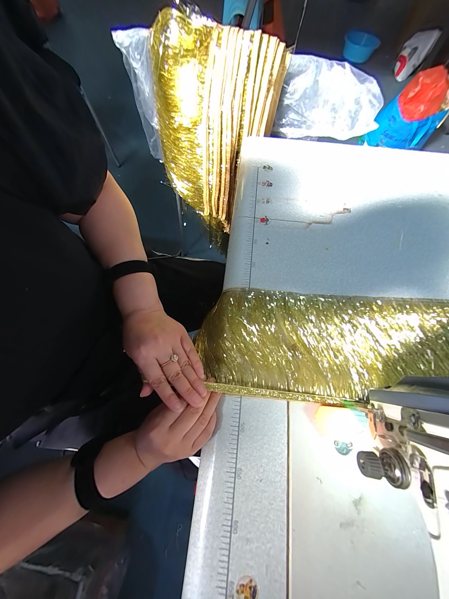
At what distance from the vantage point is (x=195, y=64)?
1.322 feet

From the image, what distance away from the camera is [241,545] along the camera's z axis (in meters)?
0.23

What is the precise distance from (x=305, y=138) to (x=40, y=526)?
81.5cm

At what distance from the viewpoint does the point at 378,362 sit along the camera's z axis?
302 millimetres

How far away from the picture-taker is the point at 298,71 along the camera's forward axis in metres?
0.43

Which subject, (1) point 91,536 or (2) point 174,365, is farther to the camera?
(1) point 91,536

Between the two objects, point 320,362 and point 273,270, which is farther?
point 273,270

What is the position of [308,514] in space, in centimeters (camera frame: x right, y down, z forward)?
(10.2, 26.0, 24.0)

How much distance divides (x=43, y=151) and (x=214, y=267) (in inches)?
13.04

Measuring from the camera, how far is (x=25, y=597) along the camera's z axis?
558 mm

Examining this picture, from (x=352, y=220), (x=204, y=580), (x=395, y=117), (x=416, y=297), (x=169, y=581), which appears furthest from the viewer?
(x=395, y=117)

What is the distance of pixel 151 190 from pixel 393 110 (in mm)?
1858

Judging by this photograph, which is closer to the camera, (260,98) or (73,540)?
(260,98)

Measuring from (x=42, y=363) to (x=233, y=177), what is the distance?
61.9 centimetres

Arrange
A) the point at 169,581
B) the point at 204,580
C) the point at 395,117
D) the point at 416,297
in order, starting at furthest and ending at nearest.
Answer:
the point at 395,117 → the point at 169,581 → the point at 416,297 → the point at 204,580

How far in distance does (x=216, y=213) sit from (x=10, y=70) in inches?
21.19

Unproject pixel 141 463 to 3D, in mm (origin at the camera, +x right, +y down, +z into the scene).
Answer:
(-109, 215, 260)

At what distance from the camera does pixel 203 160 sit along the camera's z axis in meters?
0.55

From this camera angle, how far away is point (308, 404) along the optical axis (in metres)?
0.28

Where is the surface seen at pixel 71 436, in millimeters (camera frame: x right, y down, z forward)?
(-280, 252, 364)

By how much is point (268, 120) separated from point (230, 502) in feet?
2.49

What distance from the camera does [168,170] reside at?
0.65 metres

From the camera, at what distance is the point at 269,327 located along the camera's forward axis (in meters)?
0.32
